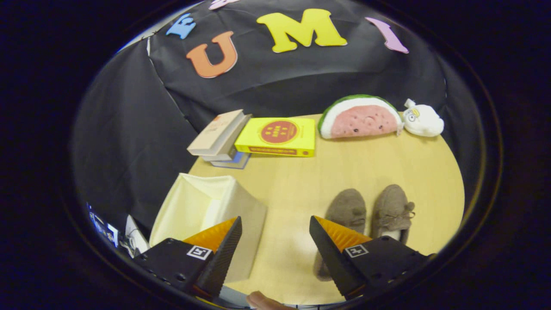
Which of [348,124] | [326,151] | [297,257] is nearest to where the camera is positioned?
[297,257]

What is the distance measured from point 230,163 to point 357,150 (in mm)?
432

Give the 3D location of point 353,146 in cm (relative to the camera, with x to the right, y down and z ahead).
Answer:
(24.3, -4.2, 40.9)

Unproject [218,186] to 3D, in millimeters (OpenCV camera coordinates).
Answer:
(-129, 71, 268)

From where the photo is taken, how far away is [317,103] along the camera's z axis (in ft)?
2.13

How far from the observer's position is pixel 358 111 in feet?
1.16

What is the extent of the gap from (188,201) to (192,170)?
1.009ft

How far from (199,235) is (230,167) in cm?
42.5

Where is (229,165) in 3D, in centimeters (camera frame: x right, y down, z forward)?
(-18.2, 3.3, 48.3)

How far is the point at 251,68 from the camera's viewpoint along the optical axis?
0.56 metres

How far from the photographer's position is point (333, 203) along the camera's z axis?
0.26 m

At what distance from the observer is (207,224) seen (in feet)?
1.06

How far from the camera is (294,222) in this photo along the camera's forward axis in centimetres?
28.6

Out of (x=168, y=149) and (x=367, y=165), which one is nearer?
(x=367, y=165)

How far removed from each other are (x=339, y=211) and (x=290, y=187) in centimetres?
16.2

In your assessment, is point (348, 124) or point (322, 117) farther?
point (322, 117)

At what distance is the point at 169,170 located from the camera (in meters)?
0.78

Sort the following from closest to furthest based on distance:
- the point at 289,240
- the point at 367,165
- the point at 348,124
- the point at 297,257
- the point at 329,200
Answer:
the point at 297,257 → the point at 289,240 → the point at 329,200 → the point at 367,165 → the point at 348,124

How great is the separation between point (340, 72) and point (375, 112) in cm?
33.7

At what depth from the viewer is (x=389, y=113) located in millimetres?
318

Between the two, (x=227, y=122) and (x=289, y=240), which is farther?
(x=227, y=122)

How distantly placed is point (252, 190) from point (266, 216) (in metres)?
0.10

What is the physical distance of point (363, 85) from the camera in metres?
0.50
